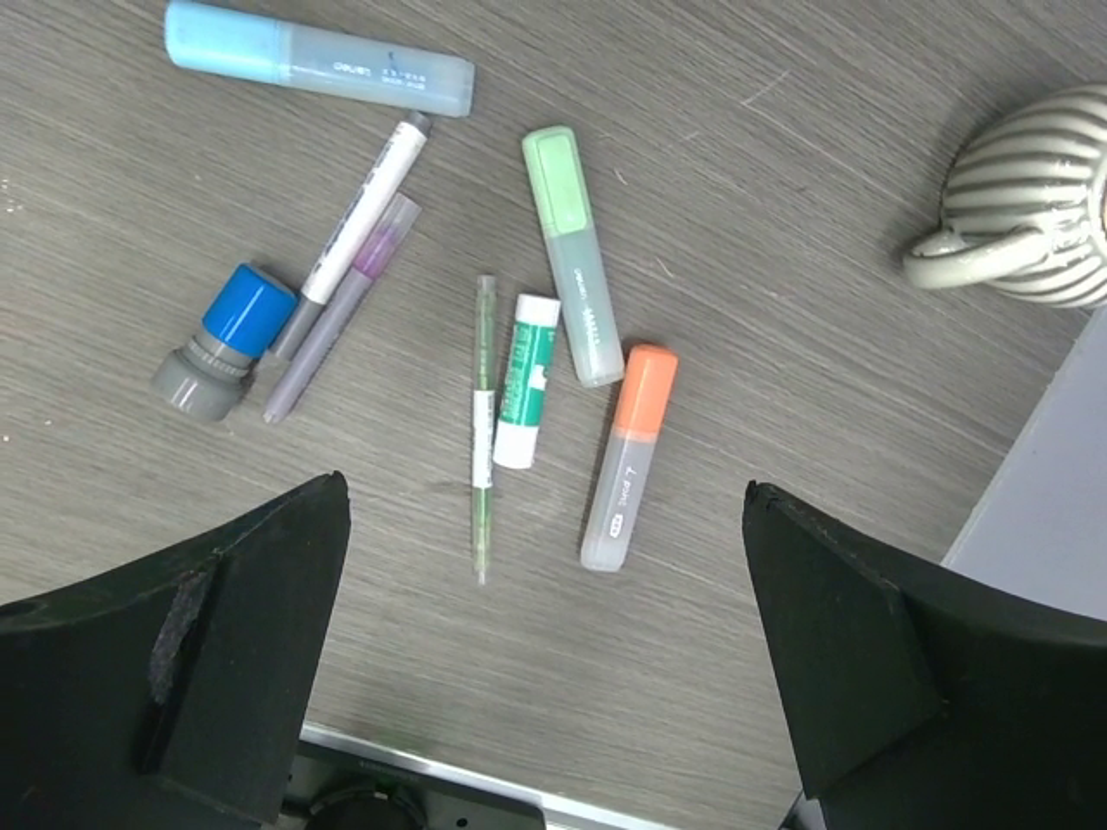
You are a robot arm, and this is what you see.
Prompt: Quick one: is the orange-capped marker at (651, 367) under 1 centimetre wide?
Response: No

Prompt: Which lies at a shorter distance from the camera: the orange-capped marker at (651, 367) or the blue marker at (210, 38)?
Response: The blue marker

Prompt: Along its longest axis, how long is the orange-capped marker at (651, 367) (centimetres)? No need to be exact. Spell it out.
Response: Twelve centimetres

